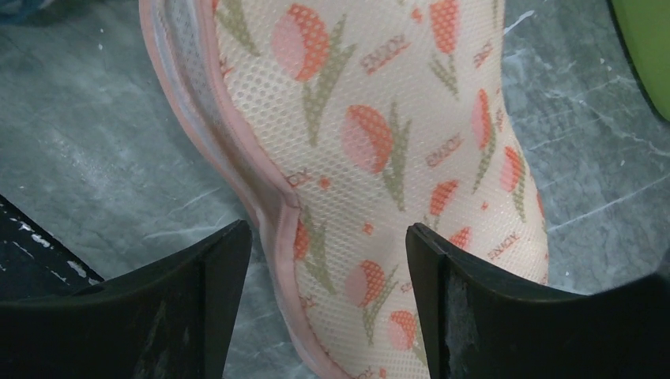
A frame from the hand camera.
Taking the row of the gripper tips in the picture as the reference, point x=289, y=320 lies below it.
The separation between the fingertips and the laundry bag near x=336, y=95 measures 5.7 centimetres.
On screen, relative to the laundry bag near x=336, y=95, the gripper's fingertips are lower.
